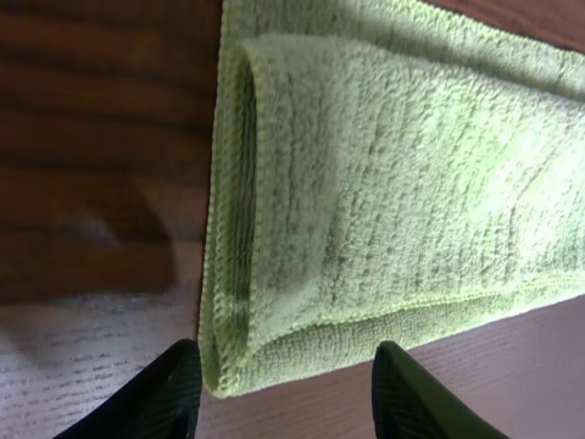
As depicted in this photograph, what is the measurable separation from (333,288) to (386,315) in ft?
0.111

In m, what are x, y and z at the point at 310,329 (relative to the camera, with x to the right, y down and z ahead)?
(0.006, 0.035, 0.127)

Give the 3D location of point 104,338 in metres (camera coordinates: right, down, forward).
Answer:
(-0.050, 0.032, 0.104)

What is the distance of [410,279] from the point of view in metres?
0.140

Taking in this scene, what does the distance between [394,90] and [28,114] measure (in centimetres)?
8.9

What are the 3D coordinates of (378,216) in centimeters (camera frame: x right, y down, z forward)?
(2.6, -0.1, 12.3)

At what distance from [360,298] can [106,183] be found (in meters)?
0.083

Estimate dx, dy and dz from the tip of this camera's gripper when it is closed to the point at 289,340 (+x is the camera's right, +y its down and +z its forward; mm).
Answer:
(2, 4, 28)

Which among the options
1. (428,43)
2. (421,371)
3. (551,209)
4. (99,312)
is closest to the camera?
(421,371)

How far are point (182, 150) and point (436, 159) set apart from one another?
0.079m

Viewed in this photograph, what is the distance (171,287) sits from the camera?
11.0cm

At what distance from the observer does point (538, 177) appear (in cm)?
16.2

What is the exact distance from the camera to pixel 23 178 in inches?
3.34

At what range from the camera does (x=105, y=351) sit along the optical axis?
0.105 metres

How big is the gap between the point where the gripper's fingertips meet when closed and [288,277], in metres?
0.021

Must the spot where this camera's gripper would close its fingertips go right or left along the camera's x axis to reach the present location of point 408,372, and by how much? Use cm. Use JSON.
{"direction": "right", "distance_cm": 2.5}

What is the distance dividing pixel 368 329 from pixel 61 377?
0.096 metres

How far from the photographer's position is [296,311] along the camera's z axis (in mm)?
115

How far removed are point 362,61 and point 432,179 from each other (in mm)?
49

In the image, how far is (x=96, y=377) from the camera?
0.106 metres

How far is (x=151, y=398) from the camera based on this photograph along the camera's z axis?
64 mm

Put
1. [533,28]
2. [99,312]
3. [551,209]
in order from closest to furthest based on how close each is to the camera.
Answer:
[99,312] < [533,28] < [551,209]

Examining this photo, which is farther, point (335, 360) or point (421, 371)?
point (335, 360)

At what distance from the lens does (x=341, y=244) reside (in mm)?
119

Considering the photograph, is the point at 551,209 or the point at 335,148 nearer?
the point at 335,148

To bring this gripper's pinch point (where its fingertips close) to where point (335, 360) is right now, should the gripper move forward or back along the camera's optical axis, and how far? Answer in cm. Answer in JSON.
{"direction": "forward", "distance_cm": 3.9}

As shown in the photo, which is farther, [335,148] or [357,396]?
[357,396]
